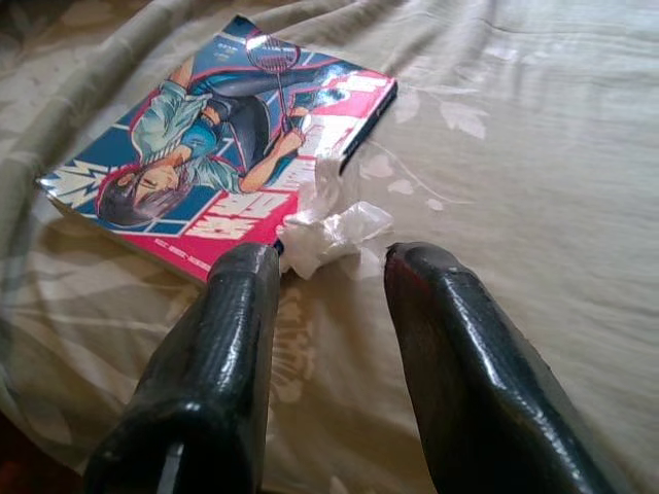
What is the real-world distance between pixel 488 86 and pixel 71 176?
30.7 centimetres

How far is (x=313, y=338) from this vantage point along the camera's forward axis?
0.728ft

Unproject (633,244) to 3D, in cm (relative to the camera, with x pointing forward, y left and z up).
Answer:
(24.1, -17.9, 0.0)

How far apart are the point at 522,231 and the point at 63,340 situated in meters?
0.276

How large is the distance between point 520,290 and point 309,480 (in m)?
0.151

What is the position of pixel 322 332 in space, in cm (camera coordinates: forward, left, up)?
(22.3, 0.3, -4.8)

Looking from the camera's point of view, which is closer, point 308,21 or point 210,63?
point 210,63

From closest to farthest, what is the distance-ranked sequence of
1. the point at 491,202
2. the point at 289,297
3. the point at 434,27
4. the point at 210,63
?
the point at 289,297, the point at 491,202, the point at 210,63, the point at 434,27

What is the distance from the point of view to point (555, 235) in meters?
0.245

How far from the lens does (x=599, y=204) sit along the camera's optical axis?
0.843 ft

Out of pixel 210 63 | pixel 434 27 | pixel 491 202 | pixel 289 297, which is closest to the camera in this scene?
pixel 289 297

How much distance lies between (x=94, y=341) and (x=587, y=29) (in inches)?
17.90

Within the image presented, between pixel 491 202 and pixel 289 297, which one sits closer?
pixel 289 297

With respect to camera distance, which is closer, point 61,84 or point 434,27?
point 61,84

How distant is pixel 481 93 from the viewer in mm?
319

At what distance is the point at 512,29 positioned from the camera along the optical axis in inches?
14.39

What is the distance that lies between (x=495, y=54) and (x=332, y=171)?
0.664ft

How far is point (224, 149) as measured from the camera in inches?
10.95

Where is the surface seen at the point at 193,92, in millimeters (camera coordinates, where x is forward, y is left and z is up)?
(308, 101, 114)

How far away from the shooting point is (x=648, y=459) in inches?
7.48

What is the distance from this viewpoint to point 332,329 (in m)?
0.223

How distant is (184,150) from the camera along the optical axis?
0.914 ft

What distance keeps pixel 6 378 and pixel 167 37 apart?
297 mm
